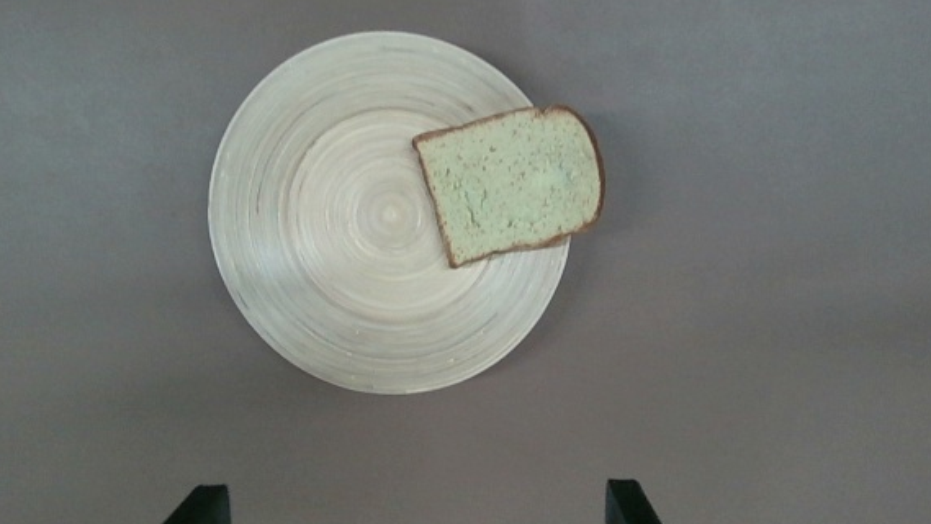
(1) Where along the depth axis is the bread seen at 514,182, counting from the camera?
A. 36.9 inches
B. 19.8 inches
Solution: B
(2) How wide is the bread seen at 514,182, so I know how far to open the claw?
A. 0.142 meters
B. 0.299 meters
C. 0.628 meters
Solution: A
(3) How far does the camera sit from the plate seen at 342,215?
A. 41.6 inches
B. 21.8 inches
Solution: B
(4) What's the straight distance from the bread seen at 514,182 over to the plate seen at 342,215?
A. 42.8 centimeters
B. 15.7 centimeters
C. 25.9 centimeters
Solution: B
